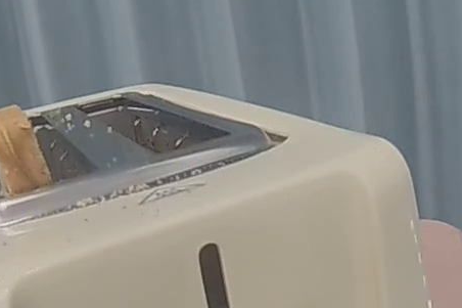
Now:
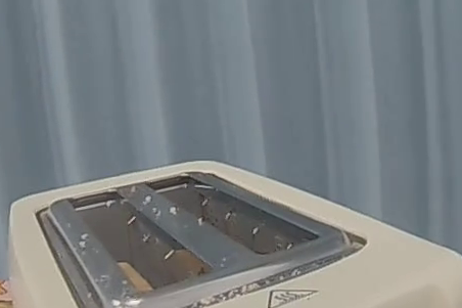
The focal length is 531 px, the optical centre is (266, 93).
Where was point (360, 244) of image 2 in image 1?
[278, 141]
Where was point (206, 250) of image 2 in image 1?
[101, 154]
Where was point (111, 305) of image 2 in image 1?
out of view
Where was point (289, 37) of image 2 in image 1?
out of view
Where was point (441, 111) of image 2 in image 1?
[425, 48]
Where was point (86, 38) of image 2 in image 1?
out of view
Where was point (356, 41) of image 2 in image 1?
out of view
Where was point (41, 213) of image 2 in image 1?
out of view
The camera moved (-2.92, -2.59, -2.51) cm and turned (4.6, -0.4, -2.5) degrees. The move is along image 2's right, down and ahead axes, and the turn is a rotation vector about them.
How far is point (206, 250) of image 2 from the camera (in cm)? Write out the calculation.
Match in image 1: (101, 154)
Lens distortion: small
Without the rotation = (101, 154) rotated by (-4.6, 0.4, 2.5) degrees = (100, 190)
Shift in x = 100 - 206 = -106 px
Pixels from centre = 100 - 266 = -166 px
Depth = (focal length * move right - pixels from centre * move ahead) / shift = (531 * (-2.92) - (-166) * (-2.51)) / (-106) = (-1550.52 - 416.66) / (-106) = -1967.18 / (-106) = 18.6 cm
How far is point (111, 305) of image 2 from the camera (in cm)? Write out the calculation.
Match in image 1: out of view, so can't triangulate
Depth by eye ≈ 14.4 cm
